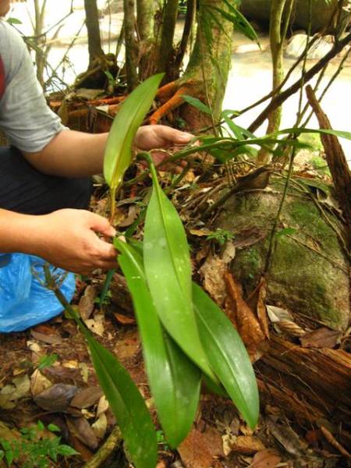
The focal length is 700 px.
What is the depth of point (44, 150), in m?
1.284
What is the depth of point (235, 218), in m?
1.402
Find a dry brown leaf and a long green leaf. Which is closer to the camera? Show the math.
Dry brown leaf: pixel (244, 319), depth ≈ 120.7 cm
Long green leaf: pixel (171, 274), depth ≈ 89.9 cm
Depths: 89.9 < 120.7
Closer: long green leaf
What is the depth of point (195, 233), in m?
1.375
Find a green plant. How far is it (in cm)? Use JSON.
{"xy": [164, 315], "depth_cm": 86.0}
